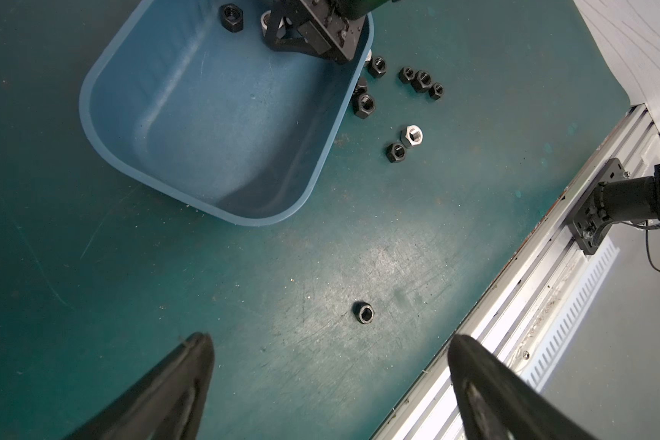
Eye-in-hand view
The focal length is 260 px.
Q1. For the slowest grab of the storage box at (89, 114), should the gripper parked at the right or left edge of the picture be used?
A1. right

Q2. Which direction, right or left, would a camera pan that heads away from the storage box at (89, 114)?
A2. right

